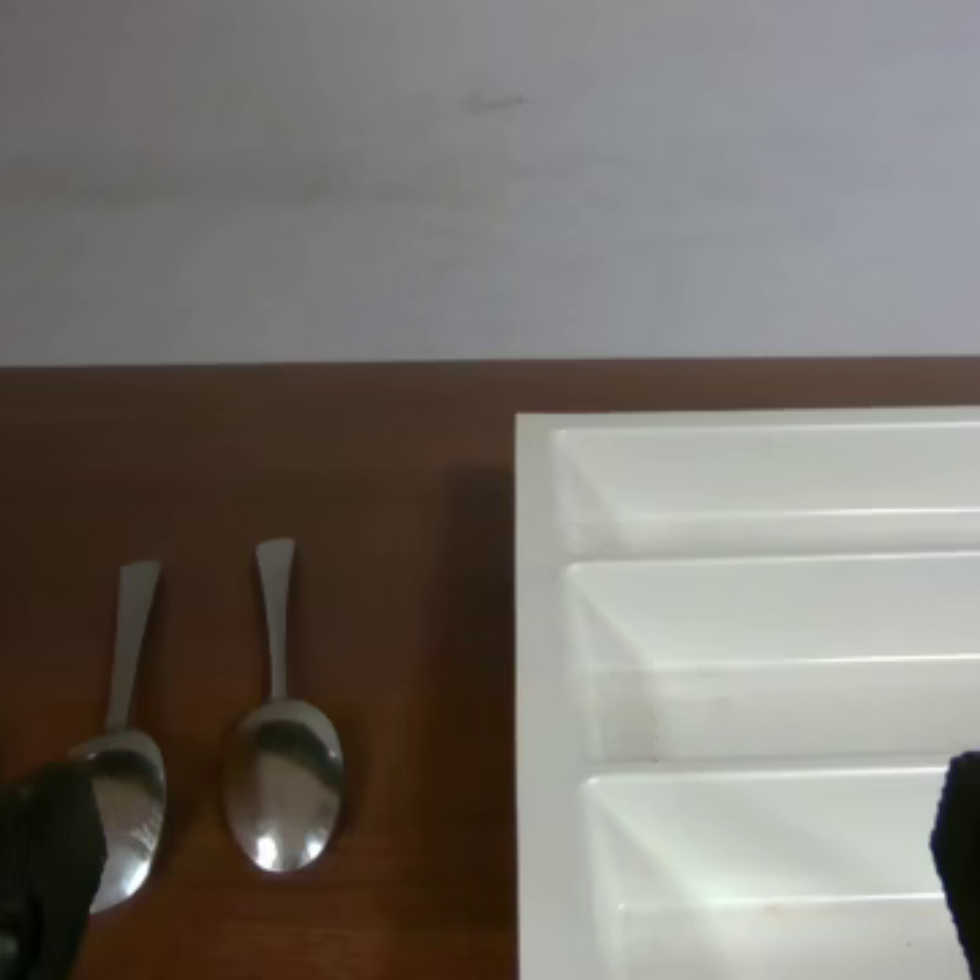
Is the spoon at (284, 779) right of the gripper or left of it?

Left.

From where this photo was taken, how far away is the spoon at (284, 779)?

Approx. 29.5 cm.

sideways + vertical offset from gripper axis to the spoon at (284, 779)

Left: 8.1 cm, down: 14.4 cm.

